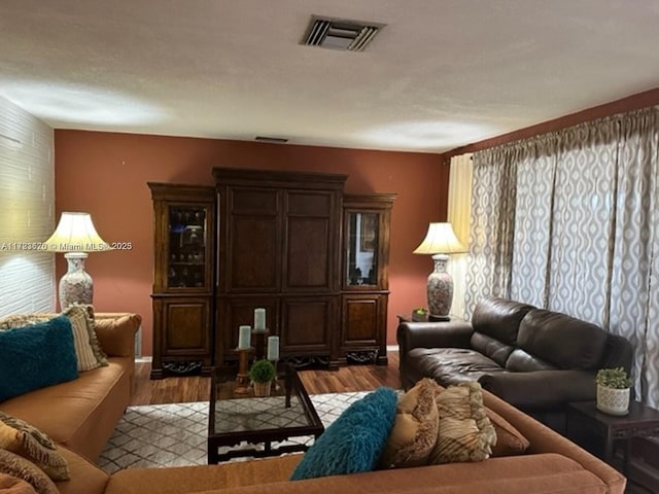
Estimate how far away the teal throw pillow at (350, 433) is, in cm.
146.7
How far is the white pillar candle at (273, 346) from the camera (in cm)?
311.7
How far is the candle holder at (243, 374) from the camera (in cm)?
315.2
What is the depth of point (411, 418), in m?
1.475
